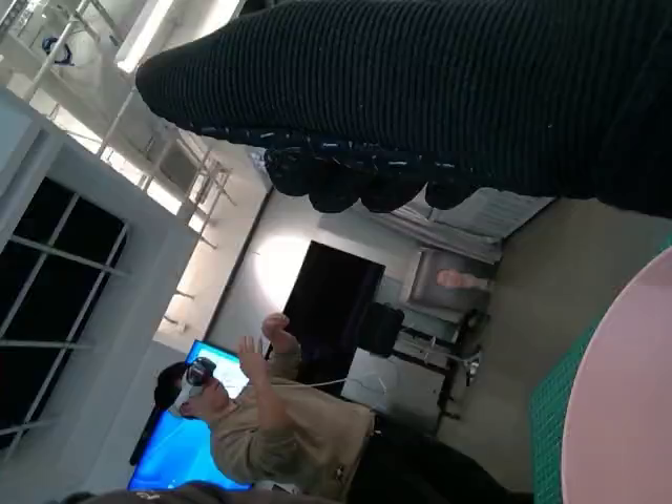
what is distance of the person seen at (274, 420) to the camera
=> 113.2 cm.
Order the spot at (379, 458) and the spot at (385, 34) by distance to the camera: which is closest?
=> The spot at (385, 34).
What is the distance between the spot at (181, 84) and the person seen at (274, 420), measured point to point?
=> 116.2 cm.
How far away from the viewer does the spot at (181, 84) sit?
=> 8.7 cm.
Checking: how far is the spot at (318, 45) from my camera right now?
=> 7.5 cm.
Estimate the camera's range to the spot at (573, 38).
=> 6.0 cm.
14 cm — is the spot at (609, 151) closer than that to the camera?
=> Yep.
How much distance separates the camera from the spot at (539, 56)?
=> 6.3 cm.
